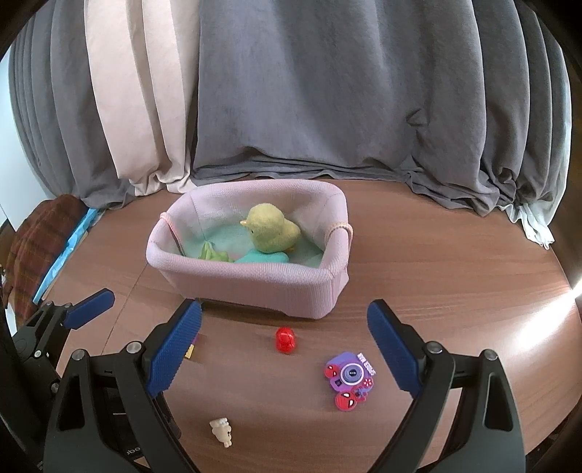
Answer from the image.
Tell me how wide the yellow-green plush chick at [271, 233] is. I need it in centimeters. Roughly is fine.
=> 7 centimeters
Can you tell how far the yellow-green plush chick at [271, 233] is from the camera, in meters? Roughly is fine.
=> 0.26 meters
